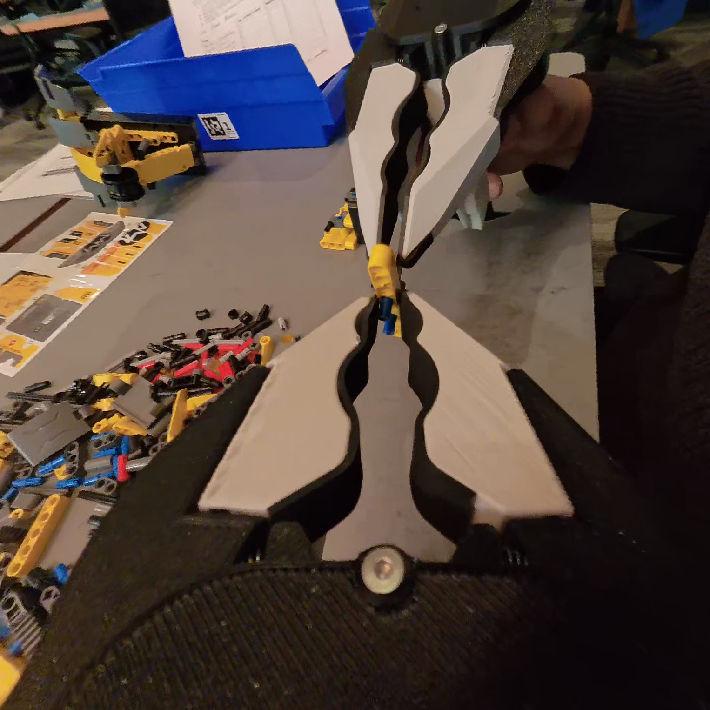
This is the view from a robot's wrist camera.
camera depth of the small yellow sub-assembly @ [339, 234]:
12.4 inches.
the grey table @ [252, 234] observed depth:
14.1 inches.
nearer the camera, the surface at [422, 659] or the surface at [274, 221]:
The surface at [422, 659].
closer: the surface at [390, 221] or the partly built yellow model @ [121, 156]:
The surface at [390, 221].
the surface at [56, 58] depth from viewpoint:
113.9 inches.
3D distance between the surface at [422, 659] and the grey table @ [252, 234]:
14.2 inches.
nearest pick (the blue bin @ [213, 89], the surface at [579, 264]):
The surface at [579, 264].
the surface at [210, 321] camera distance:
11.9 inches.
